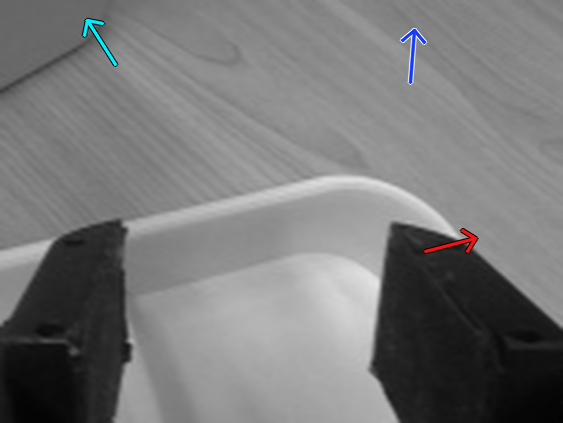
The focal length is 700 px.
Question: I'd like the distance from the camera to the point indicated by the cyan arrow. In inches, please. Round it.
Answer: ~8 inches

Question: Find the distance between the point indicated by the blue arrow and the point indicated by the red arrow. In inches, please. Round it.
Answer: ~3 inches

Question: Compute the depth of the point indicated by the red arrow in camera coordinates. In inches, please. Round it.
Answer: ~8 inches

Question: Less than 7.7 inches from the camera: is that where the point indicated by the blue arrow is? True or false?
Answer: false

